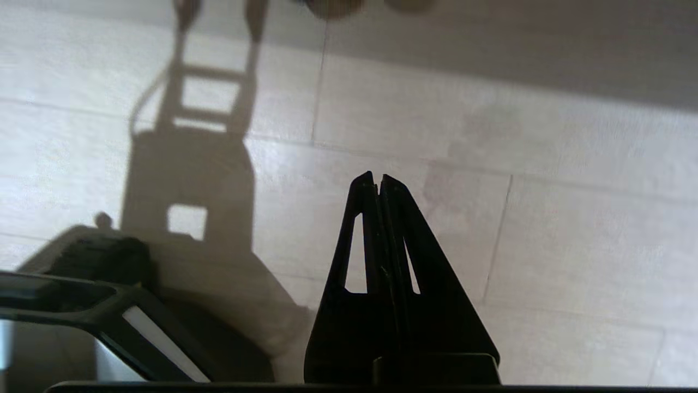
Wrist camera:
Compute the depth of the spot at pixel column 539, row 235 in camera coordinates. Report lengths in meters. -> Somewhere near 0.501 m.
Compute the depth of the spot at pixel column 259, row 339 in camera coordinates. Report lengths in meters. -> Somewhere near 0.543 m.
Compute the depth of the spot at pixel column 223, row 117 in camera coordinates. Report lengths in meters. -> Somewhere near 0.489 m.
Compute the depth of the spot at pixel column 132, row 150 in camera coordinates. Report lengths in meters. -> Somewhere near 0.499 m.
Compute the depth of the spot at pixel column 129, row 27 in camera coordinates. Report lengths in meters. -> Somewhere near 0.471 m.
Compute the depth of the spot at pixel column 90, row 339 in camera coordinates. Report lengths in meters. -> Somewhere near 0.289 m.
